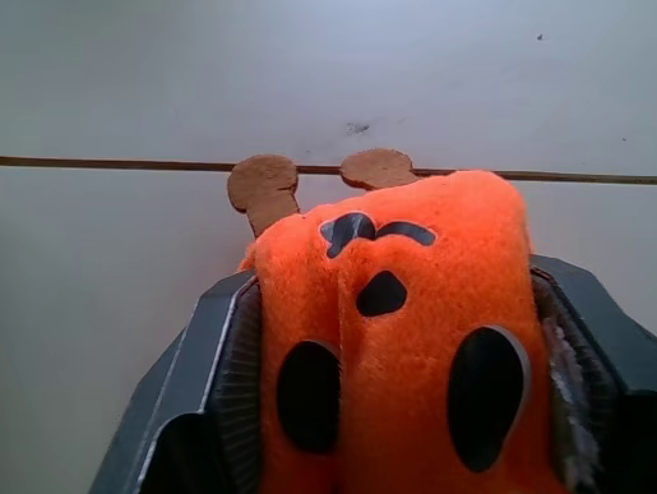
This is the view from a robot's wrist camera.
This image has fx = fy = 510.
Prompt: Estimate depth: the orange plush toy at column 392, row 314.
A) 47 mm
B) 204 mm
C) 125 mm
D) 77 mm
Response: D)

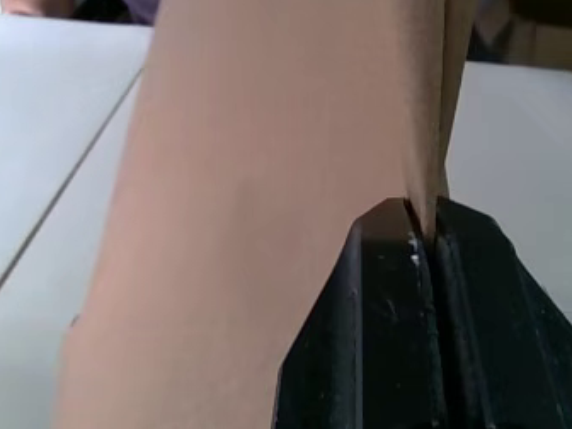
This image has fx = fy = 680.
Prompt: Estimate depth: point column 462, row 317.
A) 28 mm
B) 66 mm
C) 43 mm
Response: B)

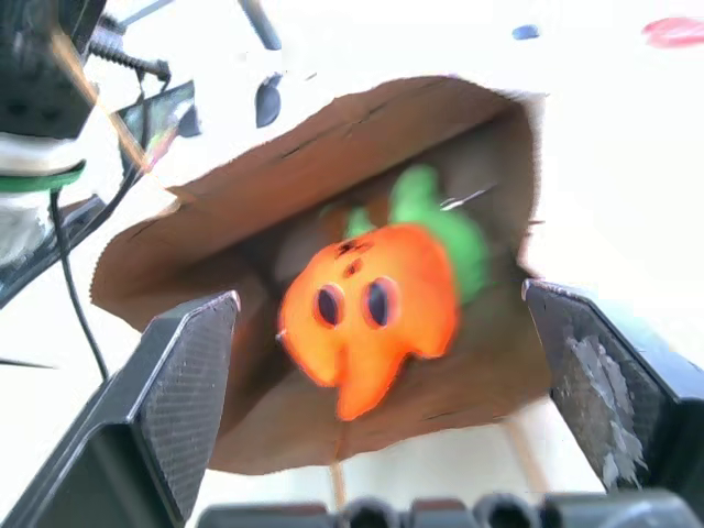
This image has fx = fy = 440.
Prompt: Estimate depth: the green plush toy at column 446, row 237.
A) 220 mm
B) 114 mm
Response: A)

